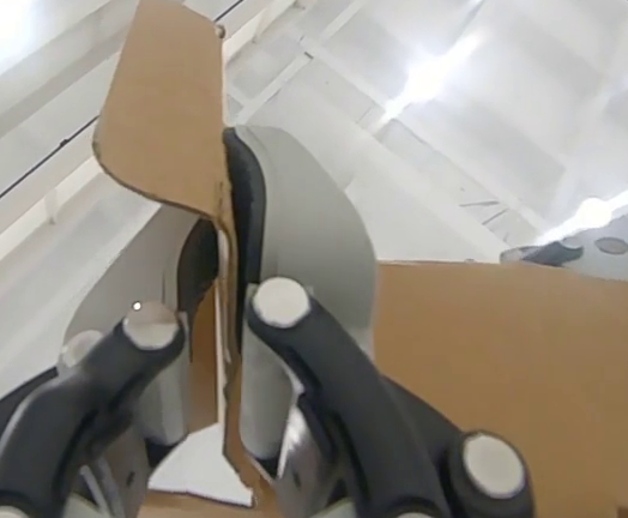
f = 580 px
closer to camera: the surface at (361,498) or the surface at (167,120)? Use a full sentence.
Of the surface at (361,498) and the surface at (167,120), the one in front from the camera's view is the surface at (361,498).
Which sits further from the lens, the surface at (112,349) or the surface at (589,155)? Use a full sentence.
Comparing how far the surface at (589,155) and the surface at (112,349) are from the camera, the farther is the surface at (589,155).
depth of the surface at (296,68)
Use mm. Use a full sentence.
Seen from the camera, the surface at (296,68) lies at a depth of 5195 millimetres.
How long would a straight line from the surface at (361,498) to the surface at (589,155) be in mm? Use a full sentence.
The actual distance between the surface at (361,498) and the surface at (589,155) is close to 5607 millimetres.
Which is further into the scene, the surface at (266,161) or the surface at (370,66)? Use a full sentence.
Of the surface at (266,161) and the surface at (370,66), the one sitting further away is the surface at (370,66).
